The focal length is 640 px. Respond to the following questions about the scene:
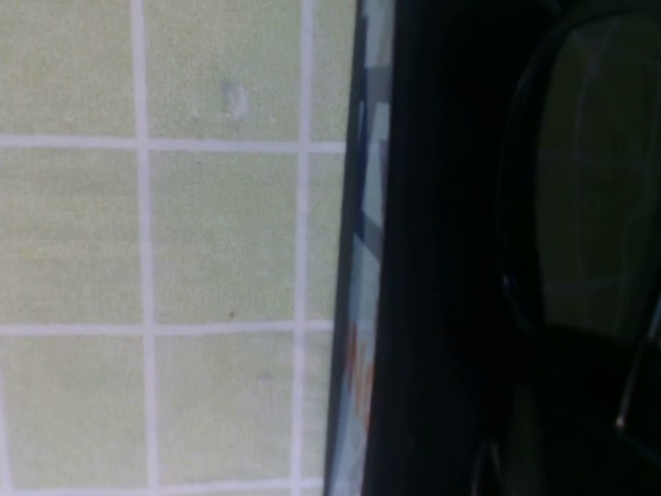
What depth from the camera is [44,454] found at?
0.567 ft

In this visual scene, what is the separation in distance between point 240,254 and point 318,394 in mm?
45

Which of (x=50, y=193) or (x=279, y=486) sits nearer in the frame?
(x=50, y=193)

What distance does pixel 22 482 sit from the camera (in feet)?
0.571

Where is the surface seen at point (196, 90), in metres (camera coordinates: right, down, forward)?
(-0.032, -0.038, 0.156)

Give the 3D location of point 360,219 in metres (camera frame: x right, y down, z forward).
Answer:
(0.007, -0.007, 0.158)

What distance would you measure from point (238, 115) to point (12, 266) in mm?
67

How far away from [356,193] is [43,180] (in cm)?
7.6

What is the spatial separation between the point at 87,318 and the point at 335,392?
68 millimetres

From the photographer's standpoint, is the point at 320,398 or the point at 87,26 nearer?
the point at 87,26

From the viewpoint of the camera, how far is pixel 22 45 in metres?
0.150

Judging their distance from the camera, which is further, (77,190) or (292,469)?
(292,469)

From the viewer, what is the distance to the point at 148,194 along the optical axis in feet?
0.526

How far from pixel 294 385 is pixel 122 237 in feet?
0.197

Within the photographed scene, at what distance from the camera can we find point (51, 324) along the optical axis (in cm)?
16.5

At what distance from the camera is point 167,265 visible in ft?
0.541

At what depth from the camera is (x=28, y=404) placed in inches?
6.66

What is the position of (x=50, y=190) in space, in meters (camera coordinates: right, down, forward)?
(-0.068, -0.014, 0.158)

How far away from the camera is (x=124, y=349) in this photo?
0.168 metres

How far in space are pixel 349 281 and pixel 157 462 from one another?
0.240 ft

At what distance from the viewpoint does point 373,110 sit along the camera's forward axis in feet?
0.494
